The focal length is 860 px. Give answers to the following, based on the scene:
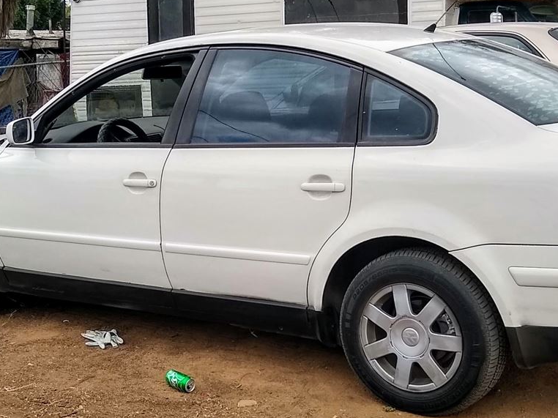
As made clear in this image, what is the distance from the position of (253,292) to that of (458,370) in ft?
3.57

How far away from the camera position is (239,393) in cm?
413

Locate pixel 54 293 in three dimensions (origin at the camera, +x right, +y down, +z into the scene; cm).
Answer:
(-130, 49, 497)

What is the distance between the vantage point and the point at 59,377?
4424mm

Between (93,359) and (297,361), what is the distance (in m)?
1.12

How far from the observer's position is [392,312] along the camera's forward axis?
12.4 ft

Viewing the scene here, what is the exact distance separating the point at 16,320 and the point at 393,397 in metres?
2.69

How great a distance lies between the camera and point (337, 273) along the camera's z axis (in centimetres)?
395

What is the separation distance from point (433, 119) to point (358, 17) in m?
5.72

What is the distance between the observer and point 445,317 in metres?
3.64

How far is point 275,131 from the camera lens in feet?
13.6

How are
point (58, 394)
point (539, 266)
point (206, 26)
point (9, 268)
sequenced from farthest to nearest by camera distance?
point (206, 26) → point (9, 268) → point (58, 394) → point (539, 266)

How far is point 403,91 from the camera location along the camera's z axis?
3.81 m

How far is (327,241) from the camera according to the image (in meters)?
3.87

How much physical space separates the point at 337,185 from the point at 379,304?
56 centimetres

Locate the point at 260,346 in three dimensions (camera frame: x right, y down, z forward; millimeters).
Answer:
(-105, 771, 4786)

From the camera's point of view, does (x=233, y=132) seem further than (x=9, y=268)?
No

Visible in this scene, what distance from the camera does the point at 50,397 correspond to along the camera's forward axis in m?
4.16

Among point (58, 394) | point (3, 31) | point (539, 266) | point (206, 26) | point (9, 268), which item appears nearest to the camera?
point (539, 266)

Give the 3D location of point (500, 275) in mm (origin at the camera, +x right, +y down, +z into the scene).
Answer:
(892, 268, 3438)

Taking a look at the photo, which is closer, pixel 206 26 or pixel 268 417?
pixel 268 417

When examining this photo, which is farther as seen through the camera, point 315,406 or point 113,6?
point 113,6

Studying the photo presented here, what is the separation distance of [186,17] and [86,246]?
234 inches
